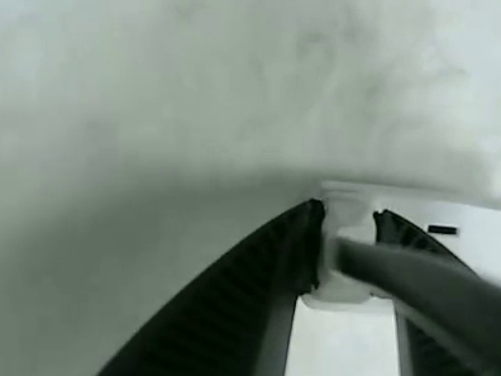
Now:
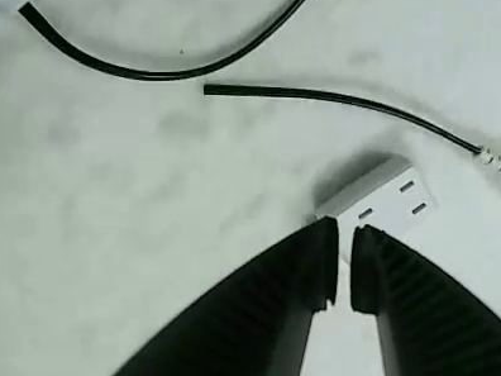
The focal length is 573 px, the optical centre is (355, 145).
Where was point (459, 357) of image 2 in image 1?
on the gripper
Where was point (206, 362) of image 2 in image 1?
on the gripper
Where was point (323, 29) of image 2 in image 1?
out of view
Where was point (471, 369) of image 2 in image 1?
on the gripper
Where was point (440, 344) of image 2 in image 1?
on the gripper
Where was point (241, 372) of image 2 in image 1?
on the gripper
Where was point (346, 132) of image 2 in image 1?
out of view
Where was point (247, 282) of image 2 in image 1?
on the gripper
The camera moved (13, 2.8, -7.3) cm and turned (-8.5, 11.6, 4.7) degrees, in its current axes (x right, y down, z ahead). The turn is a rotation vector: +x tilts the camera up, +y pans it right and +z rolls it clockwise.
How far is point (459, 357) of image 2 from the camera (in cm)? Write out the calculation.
Match in image 1: it moves with the camera, so can't triangulate
Depth by eye ≈ 8.9 cm
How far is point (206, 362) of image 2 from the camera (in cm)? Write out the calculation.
Match in image 1: it moves with the camera, so can't triangulate
Depth by eye ≈ 8.7 cm
